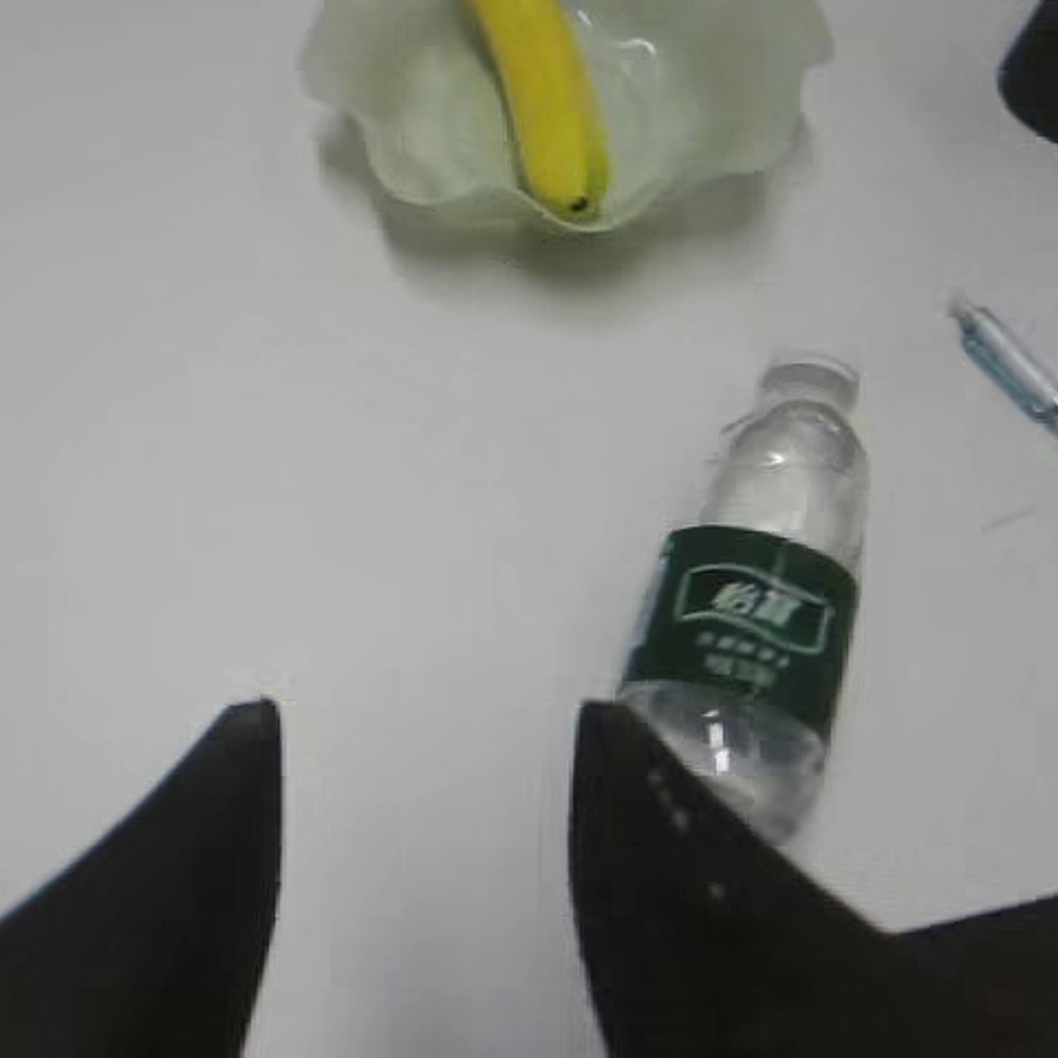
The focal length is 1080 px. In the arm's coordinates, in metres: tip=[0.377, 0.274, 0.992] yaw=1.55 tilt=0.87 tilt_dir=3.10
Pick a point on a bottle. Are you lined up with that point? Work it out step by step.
Bottle: at (750, 620)
Spot straight below the gripper: (395, 982)
Gap right in the picture ≈ 0.100 m
Gap up in the picture ≈ 0.091 m
Picture right, in the arm's axes = (cos(yaw), sin(yaw)) = (cos(1.55), sin(1.55)) = (0.021, 1.000)
Picture up, in the arm's axes = (-sin(yaw), cos(yaw)) = (-1.000, 0.021)
Move = gap right * picture right + gap up * picture up = 0.100 * (0.021, 1.000) + 0.091 * (-1.000, 0.021) = (-0.089, 0.102) m
Target = tip + move = (0.377, 0.274) + (-0.089, 0.102) = (0.288, 0.376) m
Length of the move = sqrt((-0.089)^2 + 0.102^2) = 0.135 m
Lined up (within 0.02 m)? 0.135 >= 0.02, so no
